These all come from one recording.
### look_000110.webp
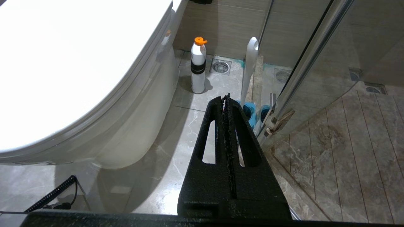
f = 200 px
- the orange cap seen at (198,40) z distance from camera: 70.9 cm
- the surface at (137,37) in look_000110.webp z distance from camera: 44.5 cm
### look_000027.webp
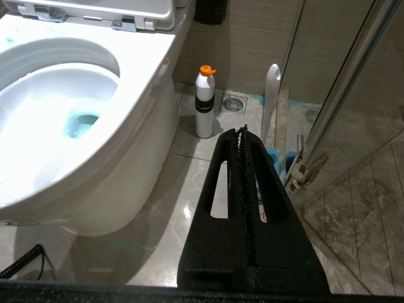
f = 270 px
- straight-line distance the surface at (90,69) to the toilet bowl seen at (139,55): 15.2 cm
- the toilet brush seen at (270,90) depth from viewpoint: 52.0 cm
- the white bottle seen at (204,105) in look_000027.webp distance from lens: 81.9 cm
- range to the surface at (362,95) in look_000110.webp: 91.3 cm
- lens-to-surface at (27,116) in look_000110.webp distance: 33.2 cm
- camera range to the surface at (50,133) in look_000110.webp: 32.4 cm
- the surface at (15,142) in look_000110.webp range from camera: 31.2 cm
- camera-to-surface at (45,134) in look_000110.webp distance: 32.3 cm
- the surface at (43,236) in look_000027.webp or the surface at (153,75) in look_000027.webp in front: The surface at (153,75) in look_000027.webp
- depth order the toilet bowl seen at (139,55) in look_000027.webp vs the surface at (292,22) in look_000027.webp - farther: The surface at (292,22) in look_000027.webp
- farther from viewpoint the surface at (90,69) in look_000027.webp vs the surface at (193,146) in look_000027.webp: The surface at (193,146) in look_000027.webp
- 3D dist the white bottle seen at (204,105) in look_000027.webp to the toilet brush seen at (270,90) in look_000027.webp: 32.4 cm
